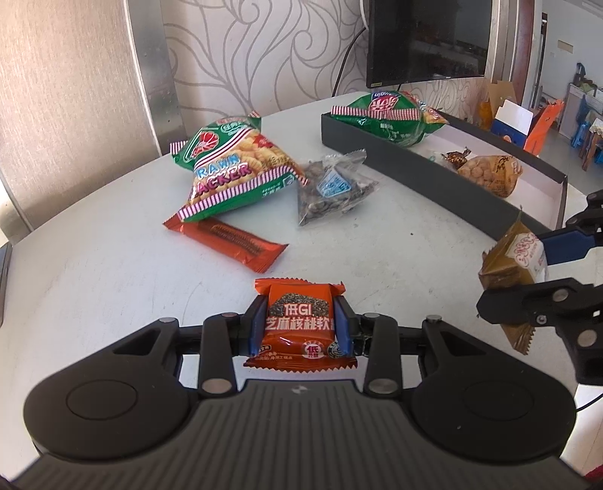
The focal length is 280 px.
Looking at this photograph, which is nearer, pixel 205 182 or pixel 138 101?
pixel 205 182

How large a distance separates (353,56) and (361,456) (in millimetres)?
792

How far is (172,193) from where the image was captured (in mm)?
297

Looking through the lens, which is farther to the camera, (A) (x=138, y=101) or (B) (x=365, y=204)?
(A) (x=138, y=101)

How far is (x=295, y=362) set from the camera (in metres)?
0.13

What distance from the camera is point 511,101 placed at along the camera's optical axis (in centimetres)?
114.6

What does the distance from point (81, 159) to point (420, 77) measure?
890 millimetres

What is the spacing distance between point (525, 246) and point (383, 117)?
228 mm

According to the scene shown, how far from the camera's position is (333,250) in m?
0.22

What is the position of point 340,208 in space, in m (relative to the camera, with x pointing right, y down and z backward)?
(0.033, -0.023, -0.233)

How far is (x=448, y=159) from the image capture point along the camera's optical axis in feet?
0.93

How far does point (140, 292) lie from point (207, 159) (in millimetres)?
124

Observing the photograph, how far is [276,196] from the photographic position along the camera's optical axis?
0.28m

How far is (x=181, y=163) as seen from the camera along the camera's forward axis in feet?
0.89

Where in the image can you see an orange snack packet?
[300,302]

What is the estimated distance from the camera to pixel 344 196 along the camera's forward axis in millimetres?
232

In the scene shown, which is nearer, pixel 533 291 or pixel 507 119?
pixel 533 291

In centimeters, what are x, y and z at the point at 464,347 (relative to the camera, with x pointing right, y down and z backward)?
(5.4, 3.6, -7.6)
